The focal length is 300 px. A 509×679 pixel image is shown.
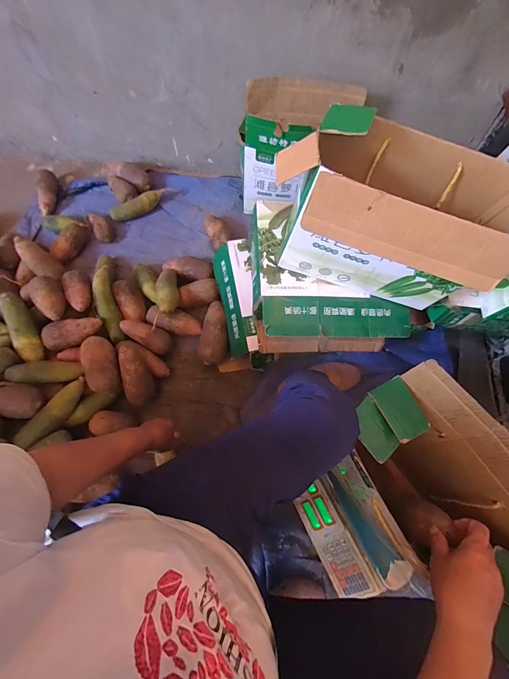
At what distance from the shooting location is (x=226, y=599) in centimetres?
29.8

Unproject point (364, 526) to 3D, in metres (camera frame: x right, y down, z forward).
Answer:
(0.236, 0.400, 0.639)

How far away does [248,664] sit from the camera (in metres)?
0.25

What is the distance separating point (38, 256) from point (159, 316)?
394 mm

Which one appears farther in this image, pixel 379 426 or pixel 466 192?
pixel 466 192

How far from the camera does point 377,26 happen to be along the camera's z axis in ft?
2.40

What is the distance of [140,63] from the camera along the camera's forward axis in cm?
86.5

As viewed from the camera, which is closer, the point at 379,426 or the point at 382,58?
the point at 379,426

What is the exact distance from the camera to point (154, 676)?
0.601 feet

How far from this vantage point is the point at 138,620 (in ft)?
0.64

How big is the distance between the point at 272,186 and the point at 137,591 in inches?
39.63

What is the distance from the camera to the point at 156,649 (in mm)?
196

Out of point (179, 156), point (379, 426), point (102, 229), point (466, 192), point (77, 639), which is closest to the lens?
point (77, 639)

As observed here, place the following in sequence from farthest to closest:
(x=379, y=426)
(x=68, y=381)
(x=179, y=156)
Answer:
(x=179, y=156), (x=68, y=381), (x=379, y=426)

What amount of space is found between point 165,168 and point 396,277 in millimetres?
995

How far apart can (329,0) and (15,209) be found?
117.9cm

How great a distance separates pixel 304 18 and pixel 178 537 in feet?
3.60

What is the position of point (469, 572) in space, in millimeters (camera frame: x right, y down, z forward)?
(242, 262, 336)

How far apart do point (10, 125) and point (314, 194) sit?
1335 millimetres

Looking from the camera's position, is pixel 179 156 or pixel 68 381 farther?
pixel 179 156

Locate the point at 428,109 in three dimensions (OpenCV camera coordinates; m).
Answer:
(0.506, -0.670, 0.870)

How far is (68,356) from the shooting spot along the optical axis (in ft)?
2.58

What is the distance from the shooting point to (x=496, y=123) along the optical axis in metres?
0.89
